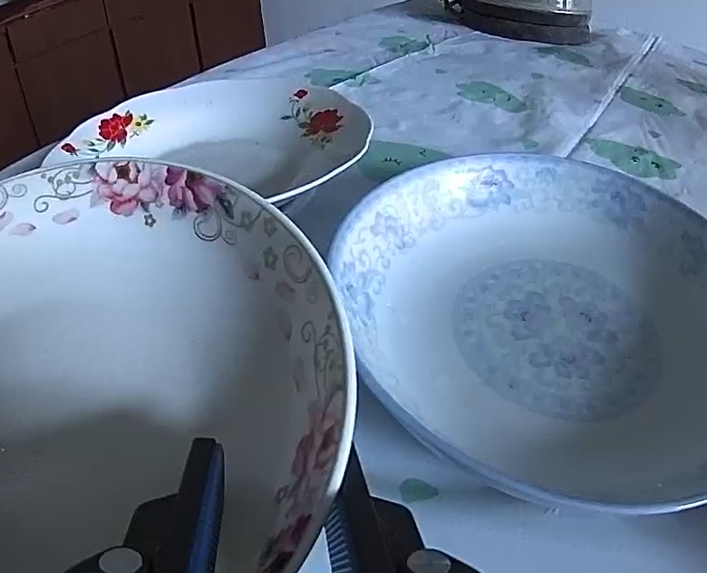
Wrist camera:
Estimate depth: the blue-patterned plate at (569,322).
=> Roughly 20.1 centimetres
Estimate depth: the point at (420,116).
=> Roughly 35.8 centimetres
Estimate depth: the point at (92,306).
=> Roughly 16.6 centimetres
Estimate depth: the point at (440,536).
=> Roughly 13.9 centimetres
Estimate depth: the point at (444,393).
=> Roughly 17.3 centimetres
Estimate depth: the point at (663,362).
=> Roughly 18.3 centimetres
